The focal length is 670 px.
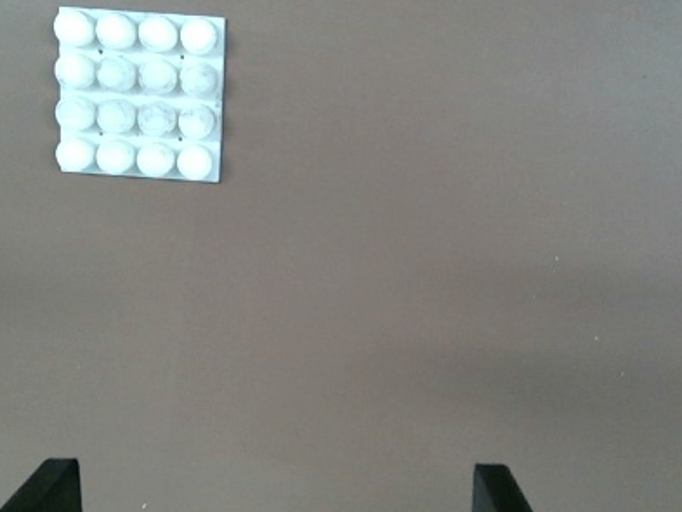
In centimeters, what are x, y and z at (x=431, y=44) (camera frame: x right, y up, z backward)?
(6.9, 16.4, -51.5)

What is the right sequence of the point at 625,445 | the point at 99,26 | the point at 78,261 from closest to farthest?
the point at 99,26 → the point at 78,261 → the point at 625,445

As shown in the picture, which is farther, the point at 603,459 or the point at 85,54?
the point at 603,459

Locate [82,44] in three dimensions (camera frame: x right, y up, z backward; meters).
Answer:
(-0.196, 0.161, -0.498)

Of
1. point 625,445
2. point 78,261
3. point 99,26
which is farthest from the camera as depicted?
point 625,445

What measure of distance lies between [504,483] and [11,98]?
512 mm

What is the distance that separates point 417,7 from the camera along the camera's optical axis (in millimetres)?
508

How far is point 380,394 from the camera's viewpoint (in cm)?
58.3

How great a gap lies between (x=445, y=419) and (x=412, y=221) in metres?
0.178

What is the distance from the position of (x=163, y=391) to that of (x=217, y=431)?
0.059m

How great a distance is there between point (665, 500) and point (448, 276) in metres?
0.288

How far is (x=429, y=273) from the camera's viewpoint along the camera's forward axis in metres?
0.558

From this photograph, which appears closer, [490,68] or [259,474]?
[490,68]

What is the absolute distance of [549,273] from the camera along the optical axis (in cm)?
55.9

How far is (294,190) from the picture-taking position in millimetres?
542

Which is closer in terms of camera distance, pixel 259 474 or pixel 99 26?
pixel 99 26

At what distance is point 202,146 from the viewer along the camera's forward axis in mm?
525

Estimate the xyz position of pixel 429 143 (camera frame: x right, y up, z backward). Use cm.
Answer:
(7.0, 9.0, -53.3)

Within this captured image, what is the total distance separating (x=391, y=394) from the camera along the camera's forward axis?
1.916 feet

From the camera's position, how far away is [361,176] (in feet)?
1.769

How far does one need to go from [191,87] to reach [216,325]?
0.197 meters

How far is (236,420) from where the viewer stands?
0.589 metres

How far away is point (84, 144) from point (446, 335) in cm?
33.3
